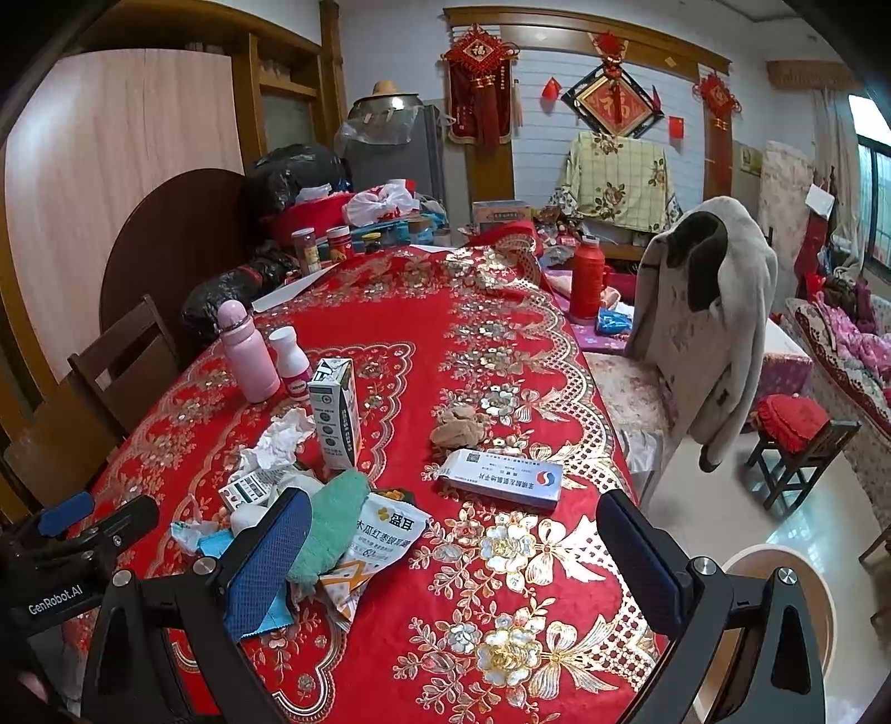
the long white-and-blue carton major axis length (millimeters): 125
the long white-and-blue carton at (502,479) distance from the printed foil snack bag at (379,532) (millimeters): 128
